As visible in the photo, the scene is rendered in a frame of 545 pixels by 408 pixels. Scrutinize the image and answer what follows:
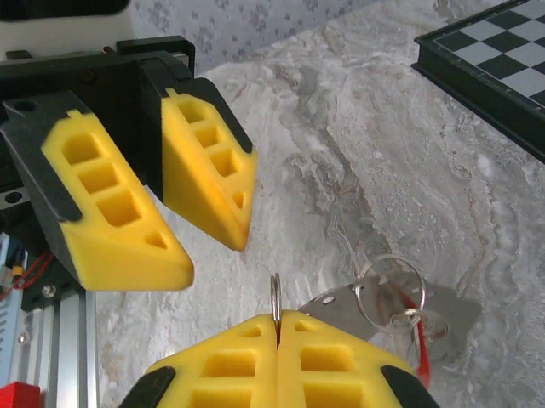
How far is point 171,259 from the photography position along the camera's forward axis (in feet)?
0.326

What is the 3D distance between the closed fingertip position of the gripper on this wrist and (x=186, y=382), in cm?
3.8

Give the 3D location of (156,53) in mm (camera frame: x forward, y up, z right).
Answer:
(142, 65, -51)

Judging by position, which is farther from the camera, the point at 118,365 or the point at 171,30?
the point at 171,30

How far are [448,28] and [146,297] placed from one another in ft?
1.737

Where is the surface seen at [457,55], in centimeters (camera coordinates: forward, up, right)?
(42.4, 19.2, 23.7)

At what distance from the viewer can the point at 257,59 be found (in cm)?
60.5

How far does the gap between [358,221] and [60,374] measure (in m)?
0.331

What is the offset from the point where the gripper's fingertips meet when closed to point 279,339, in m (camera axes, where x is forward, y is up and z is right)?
(-0.018, 0.005, 0.000)

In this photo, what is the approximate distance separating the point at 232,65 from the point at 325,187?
0.354m

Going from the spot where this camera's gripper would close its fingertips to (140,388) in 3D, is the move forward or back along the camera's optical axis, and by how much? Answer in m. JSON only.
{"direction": "back", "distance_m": 0.035}

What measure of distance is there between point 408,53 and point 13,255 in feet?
2.087

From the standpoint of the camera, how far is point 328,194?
38.3 cm

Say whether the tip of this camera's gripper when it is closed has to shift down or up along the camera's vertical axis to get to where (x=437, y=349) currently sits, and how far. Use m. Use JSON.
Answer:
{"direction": "down", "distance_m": 0.081}

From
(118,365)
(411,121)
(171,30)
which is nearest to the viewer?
(118,365)

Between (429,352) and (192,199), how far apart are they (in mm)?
237

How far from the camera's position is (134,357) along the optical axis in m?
0.312

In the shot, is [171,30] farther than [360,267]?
Yes

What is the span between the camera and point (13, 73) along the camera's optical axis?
10.8 cm

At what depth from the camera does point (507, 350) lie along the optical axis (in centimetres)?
25.3

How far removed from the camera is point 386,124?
1.419 feet

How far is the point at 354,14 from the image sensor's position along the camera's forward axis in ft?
2.085

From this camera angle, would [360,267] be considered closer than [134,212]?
No

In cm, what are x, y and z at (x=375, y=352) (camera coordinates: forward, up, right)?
(6.8, -3.0, 2.1)

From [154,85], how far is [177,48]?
0.130 ft

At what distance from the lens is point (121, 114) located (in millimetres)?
140

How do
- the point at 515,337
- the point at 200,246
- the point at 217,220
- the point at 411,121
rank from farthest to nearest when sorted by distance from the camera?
the point at 411,121 → the point at 200,246 → the point at 515,337 → the point at 217,220
